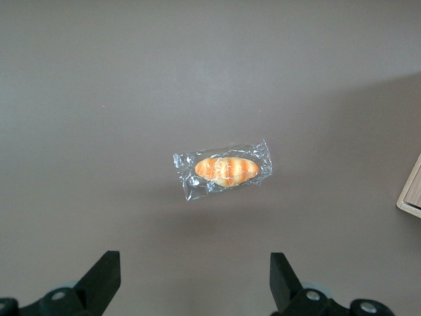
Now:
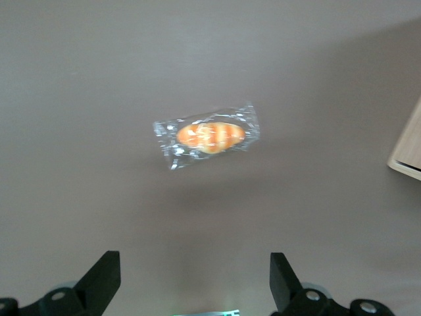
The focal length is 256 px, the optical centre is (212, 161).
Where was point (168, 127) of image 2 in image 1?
[186, 159]
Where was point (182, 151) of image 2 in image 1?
[197, 182]
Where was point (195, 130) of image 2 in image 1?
[212, 164]
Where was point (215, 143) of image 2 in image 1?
[230, 177]
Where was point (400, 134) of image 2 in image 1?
[407, 176]
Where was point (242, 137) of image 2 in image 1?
[256, 173]
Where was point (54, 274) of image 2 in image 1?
hidden
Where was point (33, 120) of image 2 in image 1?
[60, 146]
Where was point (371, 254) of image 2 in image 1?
[383, 297]
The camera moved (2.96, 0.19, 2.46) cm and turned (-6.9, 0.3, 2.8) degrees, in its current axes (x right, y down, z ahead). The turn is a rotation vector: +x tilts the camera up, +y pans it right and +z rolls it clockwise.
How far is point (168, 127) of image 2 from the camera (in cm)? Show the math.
In image 1: (186, 159)
Lens distortion: small
Corrected for the turn = (186, 159) rotated by (6.9, -0.3, -2.8) degrees = (184, 129)
Parallax in x = 184 - 168 = 16 px
Pixels from centre = 184 - 212 = -28 px
Depth = (focal length * move right - pixels from centre * move ahead) / parallax = (256 * 2.96 - (-28) * 2.46) / 16 = (757.76 - (-68.88)) / 16 = 826.64 / 16 = 51.7 cm
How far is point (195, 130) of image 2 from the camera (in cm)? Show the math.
In image 1: (212, 164)
Lens distortion: small
Corrected for the turn = (212, 164) rotated by (6.9, -0.3, -2.8) degrees = (210, 133)
Parallax in x = 210 - 195 = 15 px
Pixels from centre = 210 - 212 = -2 px
Depth = (focal length * move right - pixels from centre * move ahead) / parallax = (256 * 2.96 - (-2) * 2.46) / 15 = (757.76 - (-4.92)) / 15 = 762.68 / 15 = 50.8 cm
